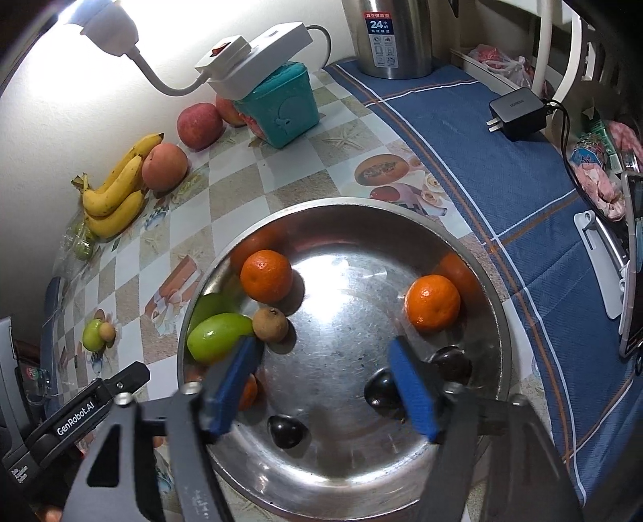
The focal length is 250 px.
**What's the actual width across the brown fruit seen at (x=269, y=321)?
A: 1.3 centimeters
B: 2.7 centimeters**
B

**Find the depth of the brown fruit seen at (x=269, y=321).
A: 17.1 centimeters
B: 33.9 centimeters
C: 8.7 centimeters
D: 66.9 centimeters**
A

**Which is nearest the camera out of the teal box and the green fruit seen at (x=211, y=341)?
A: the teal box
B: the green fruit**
B

